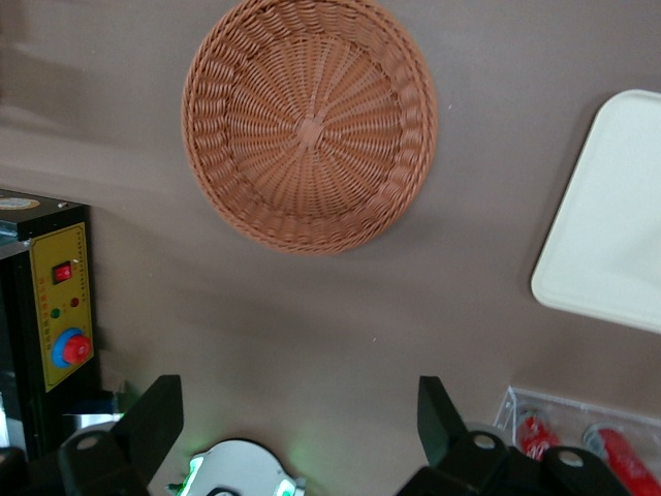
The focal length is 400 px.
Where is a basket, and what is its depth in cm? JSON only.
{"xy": [308, 113], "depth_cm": 48.6}
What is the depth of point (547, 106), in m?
0.45
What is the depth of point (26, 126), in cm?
55.7
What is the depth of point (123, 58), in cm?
50.8
